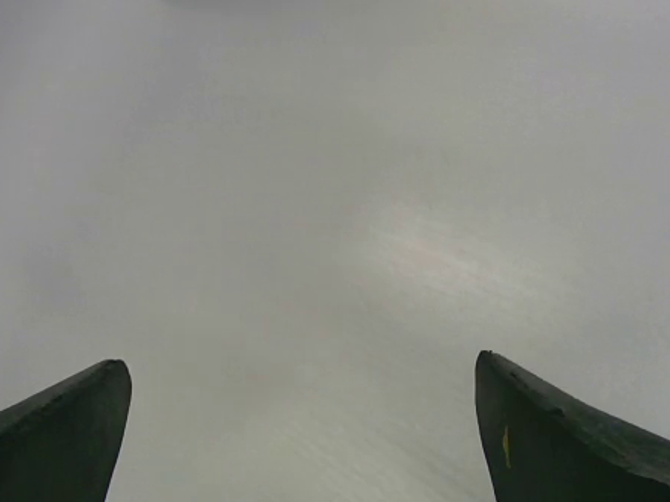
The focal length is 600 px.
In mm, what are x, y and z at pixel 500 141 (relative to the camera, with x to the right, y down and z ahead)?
(82, -53, 301)

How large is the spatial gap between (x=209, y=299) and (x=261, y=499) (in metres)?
0.119

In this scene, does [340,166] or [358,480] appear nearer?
[358,480]

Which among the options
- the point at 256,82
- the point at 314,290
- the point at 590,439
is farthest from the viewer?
the point at 256,82

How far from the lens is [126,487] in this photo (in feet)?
1.168

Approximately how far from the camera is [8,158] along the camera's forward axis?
0.467 metres

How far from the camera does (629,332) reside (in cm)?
25.9

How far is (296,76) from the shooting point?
36.2 cm

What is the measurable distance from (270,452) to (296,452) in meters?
0.016

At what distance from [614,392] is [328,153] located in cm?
19.0

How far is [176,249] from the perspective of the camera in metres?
0.376

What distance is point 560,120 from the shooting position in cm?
29.0

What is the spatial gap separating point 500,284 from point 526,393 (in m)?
0.178

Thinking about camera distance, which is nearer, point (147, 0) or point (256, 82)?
point (256, 82)

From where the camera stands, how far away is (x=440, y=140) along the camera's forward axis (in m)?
0.315

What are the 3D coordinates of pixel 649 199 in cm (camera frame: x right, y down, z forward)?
(13.8, -2.2, 26.7)

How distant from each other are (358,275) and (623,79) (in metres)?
0.155

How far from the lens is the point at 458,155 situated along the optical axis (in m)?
0.308

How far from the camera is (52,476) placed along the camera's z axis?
0.103 metres

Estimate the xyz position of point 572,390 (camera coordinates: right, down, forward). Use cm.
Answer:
(10.5, 6.2, 26.4)

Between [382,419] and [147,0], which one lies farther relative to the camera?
[147,0]

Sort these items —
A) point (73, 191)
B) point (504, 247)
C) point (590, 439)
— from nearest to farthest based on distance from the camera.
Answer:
point (590, 439) < point (504, 247) < point (73, 191)

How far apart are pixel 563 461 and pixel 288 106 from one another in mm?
298
